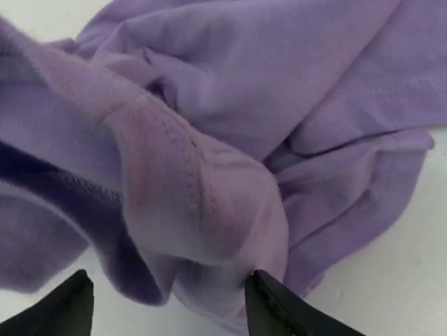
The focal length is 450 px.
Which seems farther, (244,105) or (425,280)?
(425,280)

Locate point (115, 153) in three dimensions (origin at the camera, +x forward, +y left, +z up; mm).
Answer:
(102, 25, 3)

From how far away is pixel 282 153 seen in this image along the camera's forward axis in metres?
0.21

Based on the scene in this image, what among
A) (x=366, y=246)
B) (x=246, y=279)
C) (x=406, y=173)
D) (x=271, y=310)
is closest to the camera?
(x=271, y=310)

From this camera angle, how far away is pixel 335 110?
0.647 feet

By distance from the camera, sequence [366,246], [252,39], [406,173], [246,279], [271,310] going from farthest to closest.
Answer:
[366,246]
[406,173]
[252,39]
[246,279]
[271,310]

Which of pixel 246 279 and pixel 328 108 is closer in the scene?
pixel 246 279

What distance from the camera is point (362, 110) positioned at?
0.20m

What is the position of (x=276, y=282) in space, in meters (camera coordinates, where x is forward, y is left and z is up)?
(0.129, -0.015, -0.033)

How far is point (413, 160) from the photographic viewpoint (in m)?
0.20

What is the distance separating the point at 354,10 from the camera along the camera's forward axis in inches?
6.83

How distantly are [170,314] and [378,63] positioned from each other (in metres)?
0.17

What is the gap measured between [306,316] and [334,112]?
115mm

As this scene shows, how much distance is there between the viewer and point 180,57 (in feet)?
0.65

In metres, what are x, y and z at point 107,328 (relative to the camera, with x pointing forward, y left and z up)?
(0.282, 0.076, -0.105)

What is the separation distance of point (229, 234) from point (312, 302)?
126 mm

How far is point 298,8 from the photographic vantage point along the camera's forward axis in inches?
6.75

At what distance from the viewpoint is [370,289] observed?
0.715 ft

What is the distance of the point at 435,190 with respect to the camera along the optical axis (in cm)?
21.2

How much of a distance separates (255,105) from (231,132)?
0.046 ft

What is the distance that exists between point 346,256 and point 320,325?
116 mm

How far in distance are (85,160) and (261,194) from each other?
56 mm

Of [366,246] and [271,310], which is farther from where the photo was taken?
[366,246]
